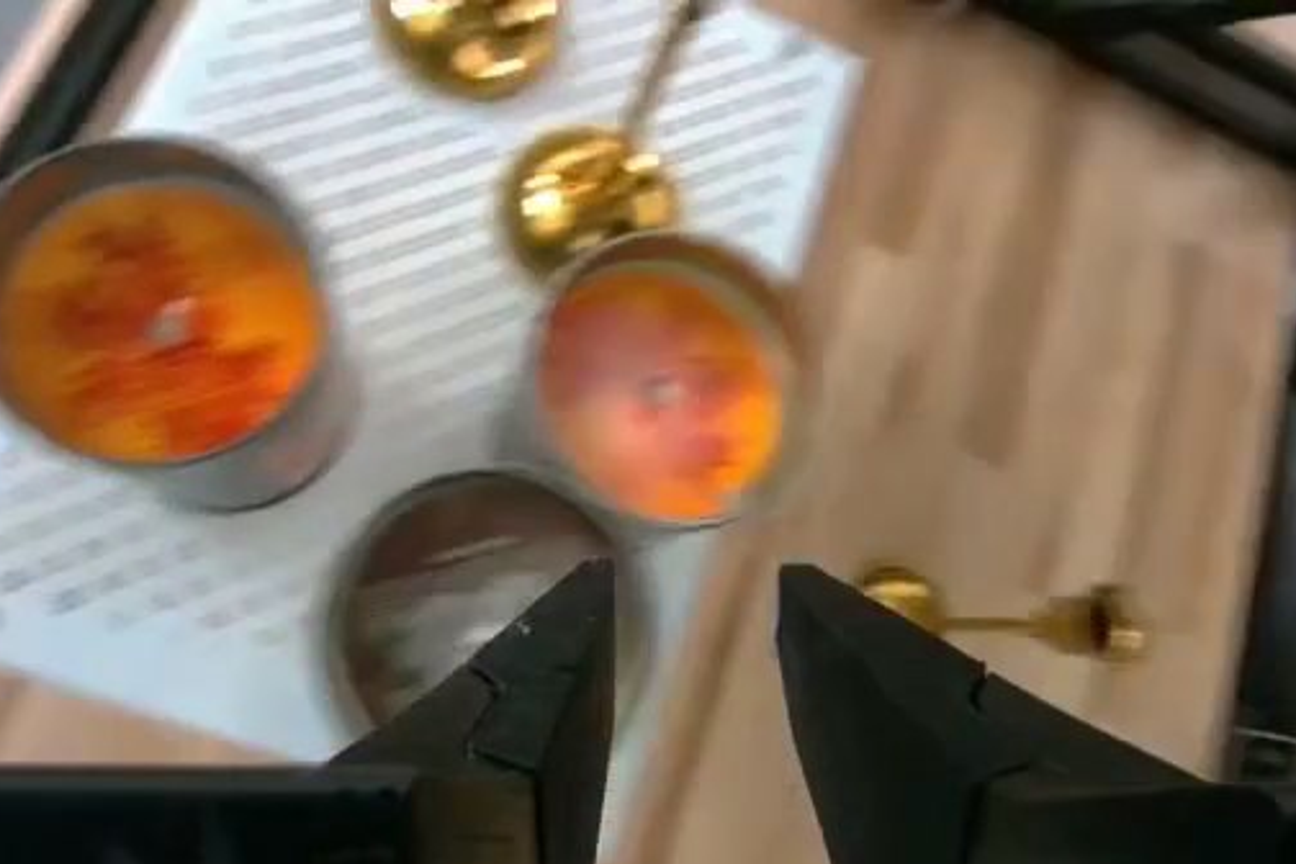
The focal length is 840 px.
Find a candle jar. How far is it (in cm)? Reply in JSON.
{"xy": [140, 286], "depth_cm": 19.0}
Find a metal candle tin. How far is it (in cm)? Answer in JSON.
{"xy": [181, 477], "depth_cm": 19.3}
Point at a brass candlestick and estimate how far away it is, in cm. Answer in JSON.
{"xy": [1083, 626], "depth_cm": 32.2}
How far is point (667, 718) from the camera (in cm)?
42.7
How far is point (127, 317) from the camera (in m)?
0.188
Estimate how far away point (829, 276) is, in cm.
49.0
